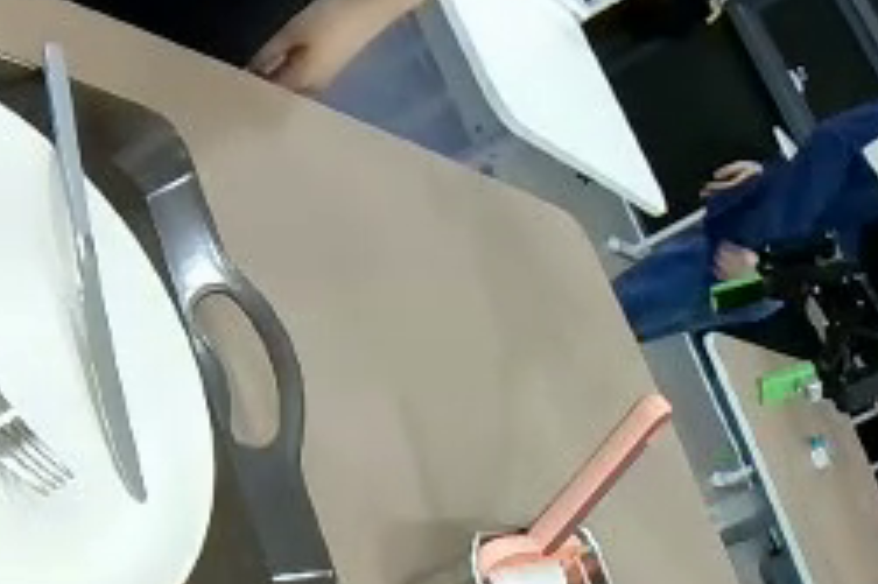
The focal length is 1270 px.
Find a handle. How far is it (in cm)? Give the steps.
Location: (648, 414)
Opposite edges: (536, 547), (663, 398)
Apparent span = sqrt((663 - 536)^2 + (547 - 398)^2) = 196 px
True span ≈ 10.8 cm
Distance = focal length * true span / apparent span = 1270 * 10.8 / 196 = 70.0 cm
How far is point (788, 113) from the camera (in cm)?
439.9
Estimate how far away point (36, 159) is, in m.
0.544
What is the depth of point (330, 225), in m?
0.813
